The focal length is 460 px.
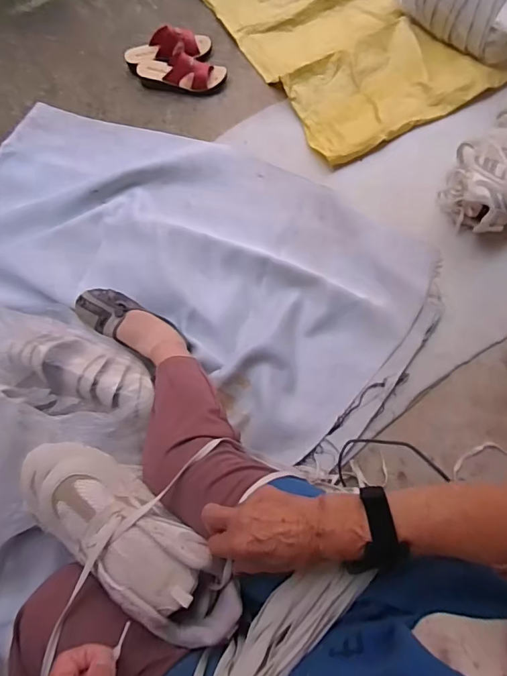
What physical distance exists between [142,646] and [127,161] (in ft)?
3.249

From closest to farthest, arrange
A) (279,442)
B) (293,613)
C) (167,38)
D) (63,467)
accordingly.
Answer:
(293,613)
(63,467)
(279,442)
(167,38)

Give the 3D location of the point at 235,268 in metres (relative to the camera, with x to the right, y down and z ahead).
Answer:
(-0.039, -0.148, 0.984)

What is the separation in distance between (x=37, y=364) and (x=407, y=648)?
0.657m

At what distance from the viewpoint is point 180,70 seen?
117.7 centimetres

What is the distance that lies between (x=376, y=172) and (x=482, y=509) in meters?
0.909

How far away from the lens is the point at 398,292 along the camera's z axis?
0.965 metres

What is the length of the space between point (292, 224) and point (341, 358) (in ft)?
1.125

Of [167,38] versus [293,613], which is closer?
[293,613]

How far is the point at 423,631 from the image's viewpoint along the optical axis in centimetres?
36.0

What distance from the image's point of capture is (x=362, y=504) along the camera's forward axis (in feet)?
1.326

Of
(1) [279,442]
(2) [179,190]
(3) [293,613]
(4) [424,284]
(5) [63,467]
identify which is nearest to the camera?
(3) [293,613]

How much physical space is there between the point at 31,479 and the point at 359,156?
0.969m

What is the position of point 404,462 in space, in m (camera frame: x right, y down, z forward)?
(0.282, 0.232, 0.861)

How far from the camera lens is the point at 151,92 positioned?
4.055 feet

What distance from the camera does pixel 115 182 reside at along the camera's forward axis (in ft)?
3.544

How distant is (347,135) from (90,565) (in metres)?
1.054

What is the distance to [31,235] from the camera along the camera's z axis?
1.034 meters

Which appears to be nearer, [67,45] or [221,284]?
[221,284]

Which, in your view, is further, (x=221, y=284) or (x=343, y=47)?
(x=343, y=47)

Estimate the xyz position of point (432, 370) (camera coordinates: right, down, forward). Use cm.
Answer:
(35.6, 6.5, 91.9)

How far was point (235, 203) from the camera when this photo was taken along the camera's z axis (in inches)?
42.73

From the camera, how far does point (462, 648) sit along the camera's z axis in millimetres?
326
